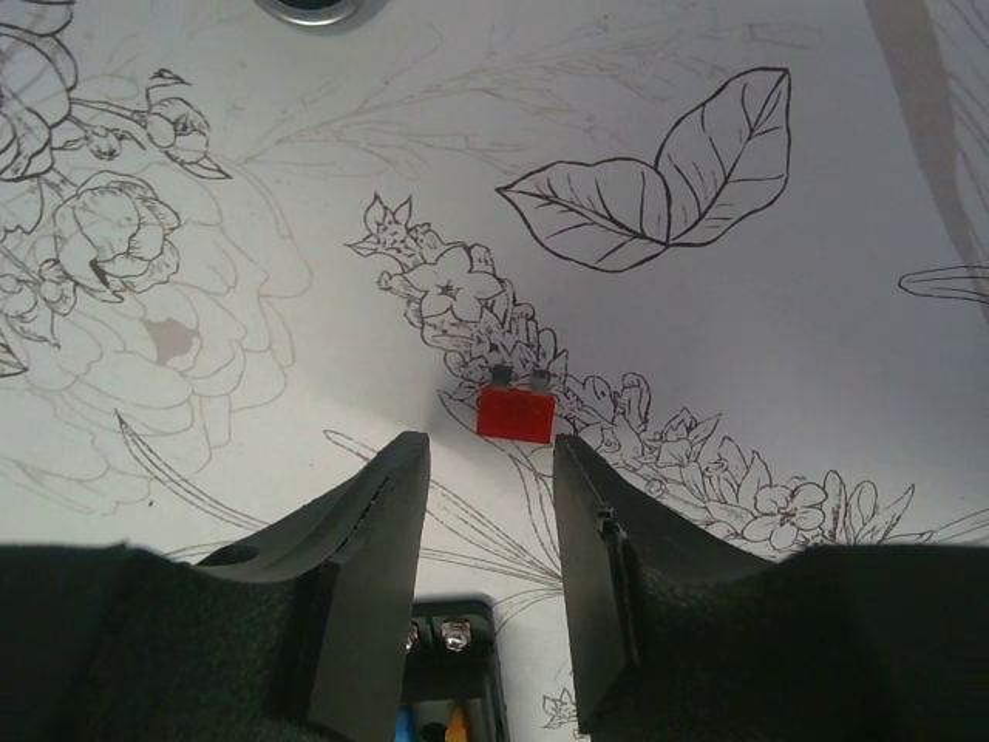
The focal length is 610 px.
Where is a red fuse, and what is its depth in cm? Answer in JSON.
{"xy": [510, 413], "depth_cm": 15.2}
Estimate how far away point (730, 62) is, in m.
0.128
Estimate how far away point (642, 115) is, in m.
0.132
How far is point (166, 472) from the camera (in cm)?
16.5
